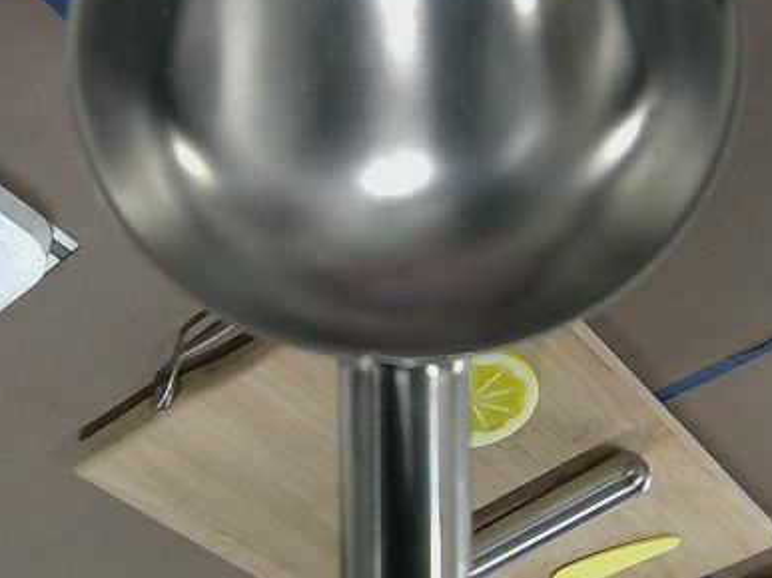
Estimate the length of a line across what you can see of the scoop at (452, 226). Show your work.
Physical span ~ 6.7 cm
Opposite edges: (126, 226), (681, 226)
Span in the image = 681 - 126 = 555 px
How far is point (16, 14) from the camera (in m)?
0.324
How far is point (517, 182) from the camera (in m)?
0.098
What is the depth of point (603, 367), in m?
0.433
